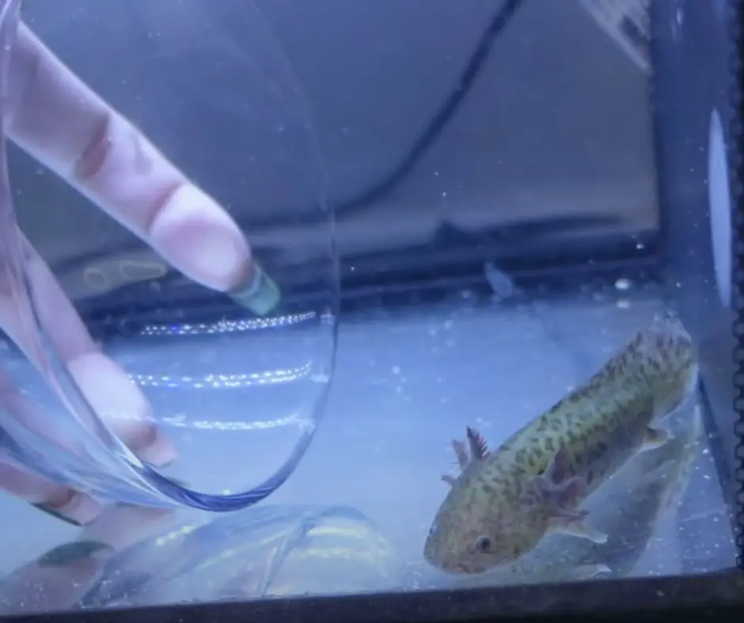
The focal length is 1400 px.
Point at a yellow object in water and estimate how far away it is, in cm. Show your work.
Position in the image: (562, 456)
Edges: (434, 565), (692, 345)
Size in the image = √((692 − 434)² + (565 − 345)²) = 339 px
Physical size ≈ 9.0 cm
Distance = focal length × physical size ÷ size in the image = 1400 × 9.0 ÷ 339 = 37.2 cm
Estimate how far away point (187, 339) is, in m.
0.513
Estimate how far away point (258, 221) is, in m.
0.532
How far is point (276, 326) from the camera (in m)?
0.492
